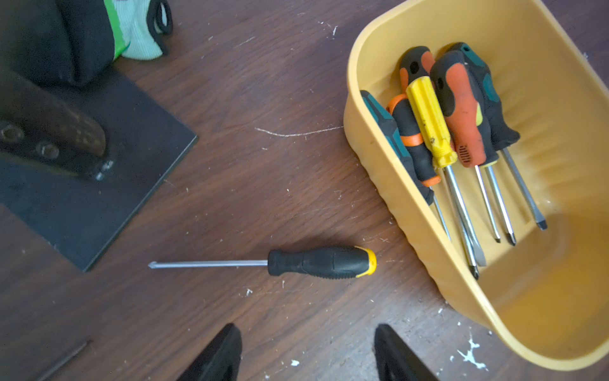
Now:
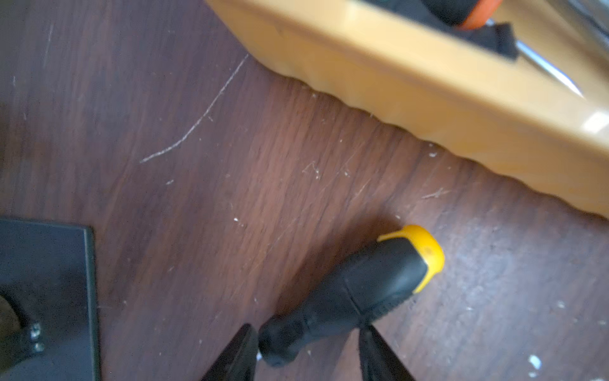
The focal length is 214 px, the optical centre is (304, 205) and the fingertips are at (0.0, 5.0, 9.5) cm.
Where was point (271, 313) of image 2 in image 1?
[275, 248]
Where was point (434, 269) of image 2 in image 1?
[370, 271]
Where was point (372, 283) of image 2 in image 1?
[344, 261]
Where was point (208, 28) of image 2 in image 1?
[329, 103]
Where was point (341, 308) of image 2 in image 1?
[325, 264]
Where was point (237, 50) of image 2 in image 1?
[337, 121]
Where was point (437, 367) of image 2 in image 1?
[344, 323]
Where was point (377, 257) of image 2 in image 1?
[352, 252]
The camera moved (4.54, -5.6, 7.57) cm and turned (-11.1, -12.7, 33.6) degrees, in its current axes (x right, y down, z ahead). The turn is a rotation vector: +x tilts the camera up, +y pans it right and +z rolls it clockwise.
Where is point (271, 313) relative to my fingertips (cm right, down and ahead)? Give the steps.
In image 1: (275, 248)
Lens distortion: small
With the camera's turn undone = (275, 248) rotated by (11.1, 12.7, -33.6) degrees = (337, 203)
Disparity in y = 203 - 313 = -110 px
Pixels from centre = 203 - 205 = -2 px
Depth = (focal length * move down - pixels from centre * move ahead) / disparity = (214 * (-5.6) - (-2) * 7.57) / (-110) = (-1198.4 - (-15.14)) / (-110) = -1183.26 / (-110) = 10.8 cm
Right of the camera ~ -1.7 cm
Down from the camera ~ 5.0 cm
Offset = (right, down, depth) - fingertips = (-1.7, 5.0, 10.8) - (0.0, 5.0, 9.5) = (-1.7, 0.0, 1.3) cm
If I closed now, would that point be between the fingertips? maybe
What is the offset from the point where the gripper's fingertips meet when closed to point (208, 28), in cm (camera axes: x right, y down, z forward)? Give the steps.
In image 1: (329, 103)
Lens distortion: small, but non-square pixels can throw off triangulation
Depth ~ 10.6 cm
Right of the camera ~ -4.8 cm
Down from the camera ~ -8.2 cm
Offset = (right, down, depth) - fingertips = (-4.8, -8.2, 10.6) - (0.0, 5.0, 9.5) = (-4.8, -13.2, 1.1) cm
If I closed now, would that point be between the fingertips? no
